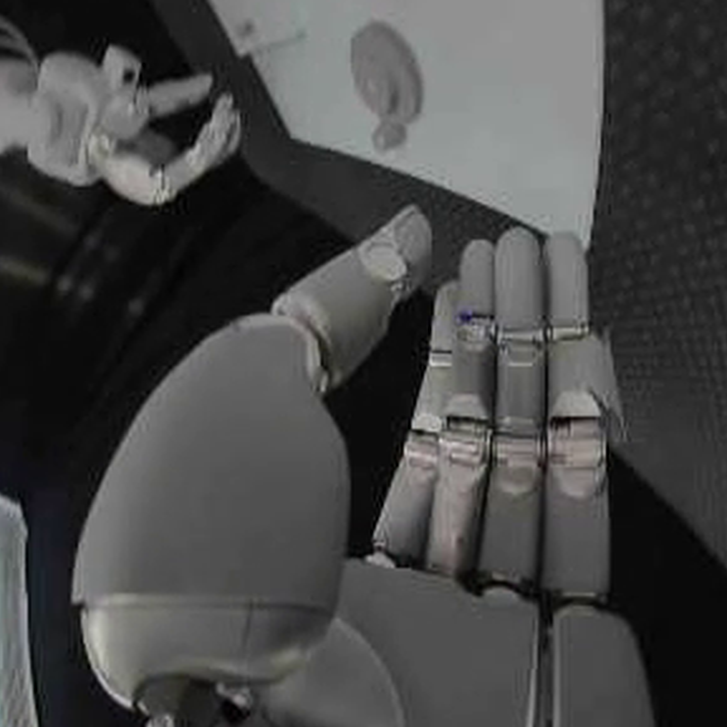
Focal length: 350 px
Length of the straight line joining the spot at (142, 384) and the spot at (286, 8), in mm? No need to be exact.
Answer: ~1178mm
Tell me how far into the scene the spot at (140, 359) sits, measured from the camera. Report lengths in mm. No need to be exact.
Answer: ~1165mm
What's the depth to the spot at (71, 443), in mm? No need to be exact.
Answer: ~1130mm
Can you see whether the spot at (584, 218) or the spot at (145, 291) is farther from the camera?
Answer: the spot at (145, 291)
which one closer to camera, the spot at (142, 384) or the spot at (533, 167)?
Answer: the spot at (533, 167)
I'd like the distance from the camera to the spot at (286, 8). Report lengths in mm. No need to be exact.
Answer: ~226mm
